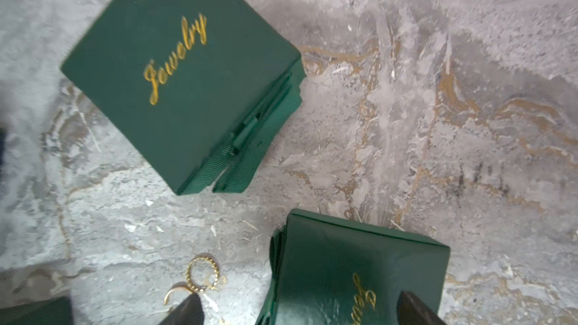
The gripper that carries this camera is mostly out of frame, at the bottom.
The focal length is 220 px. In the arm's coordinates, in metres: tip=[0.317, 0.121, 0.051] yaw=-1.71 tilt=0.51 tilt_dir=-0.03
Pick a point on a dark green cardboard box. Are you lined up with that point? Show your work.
Dark green cardboard box: pixel (181, 62)
Where the gripper would land: (307, 284)
Gap right in the image ≈ -0.061 m
Gap up in the image ≈ 0.105 m
Image right, in the arm's axes = (cos(yaw), sin(yaw)) = (cos(-1.71), sin(-1.71)) = (-0.139, -0.990)
Image up, in the arm's axes = (-sin(yaw), cos(yaw)) = (0.990, -0.139)
Move = gap right × image right + gap up × image up = -0.061 × (-0.139, -0.990) + 0.105 × (0.990, -0.139) = (0.112, 0.046) m
Target = tip + move = (0.317, 0.121) + (0.112, 0.046) = (0.429, 0.167) m
Length of the move = √(0.112² + 0.046²) = 0.121 m
Lined up (within 0.02 m)? 0.121 ≥ 0.02, so no
